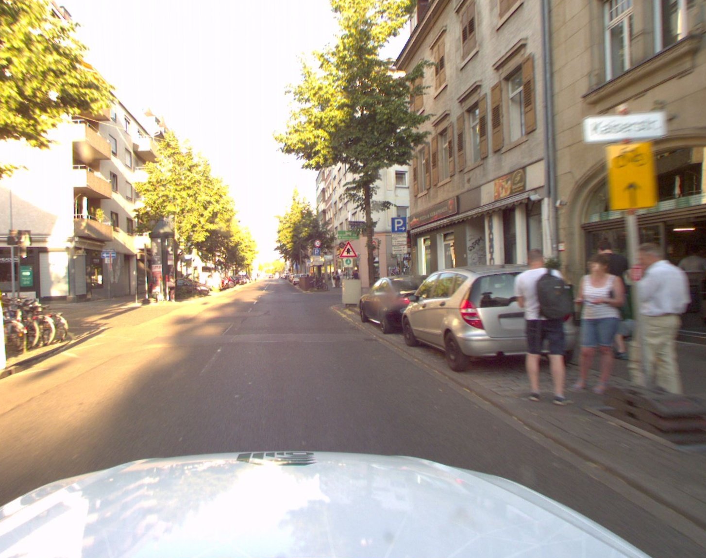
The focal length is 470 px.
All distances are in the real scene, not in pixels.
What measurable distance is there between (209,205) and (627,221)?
83.6 ft

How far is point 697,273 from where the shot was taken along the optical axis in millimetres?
11299

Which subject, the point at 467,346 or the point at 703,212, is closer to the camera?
the point at 467,346

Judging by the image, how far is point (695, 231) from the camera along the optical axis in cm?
1348

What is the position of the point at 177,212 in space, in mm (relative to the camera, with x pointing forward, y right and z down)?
(32314, -12795, -4771)

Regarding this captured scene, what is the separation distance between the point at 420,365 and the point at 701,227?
9.25 metres

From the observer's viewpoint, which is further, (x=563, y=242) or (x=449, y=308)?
(x=563, y=242)

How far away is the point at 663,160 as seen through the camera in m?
13.2

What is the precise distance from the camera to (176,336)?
37.4 feet

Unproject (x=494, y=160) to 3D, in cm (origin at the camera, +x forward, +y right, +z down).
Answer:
(1614, 432, -378)

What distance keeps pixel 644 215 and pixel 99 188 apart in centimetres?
2875

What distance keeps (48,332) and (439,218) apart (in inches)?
604

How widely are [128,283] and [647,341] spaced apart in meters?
39.2

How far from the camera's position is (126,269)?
37811 millimetres

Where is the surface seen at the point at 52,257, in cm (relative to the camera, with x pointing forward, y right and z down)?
(2520, -1783, -127)

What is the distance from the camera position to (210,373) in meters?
7.13

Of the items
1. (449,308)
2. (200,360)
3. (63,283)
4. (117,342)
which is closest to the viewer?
(449,308)

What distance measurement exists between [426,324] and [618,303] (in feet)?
10.8

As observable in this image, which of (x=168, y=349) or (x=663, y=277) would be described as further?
(x=168, y=349)

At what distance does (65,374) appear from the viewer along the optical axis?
707 cm

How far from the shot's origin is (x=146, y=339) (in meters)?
11.0

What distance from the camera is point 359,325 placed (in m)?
14.7

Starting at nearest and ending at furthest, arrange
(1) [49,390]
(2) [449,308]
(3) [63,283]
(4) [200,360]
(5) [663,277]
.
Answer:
(5) [663,277]
(1) [49,390]
(2) [449,308]
(4) [200,360]
(3) [63,283]
